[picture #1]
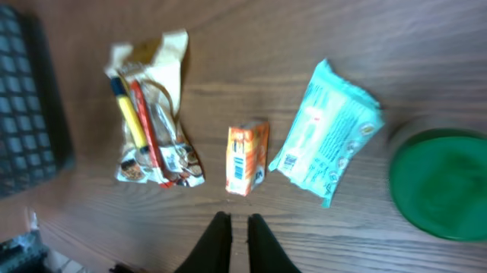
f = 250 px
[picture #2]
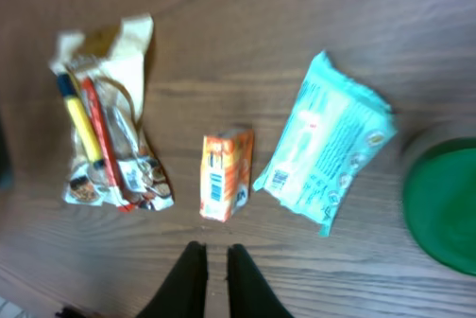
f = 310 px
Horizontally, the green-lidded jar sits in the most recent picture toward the right.
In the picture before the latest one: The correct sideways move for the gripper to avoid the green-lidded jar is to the left.
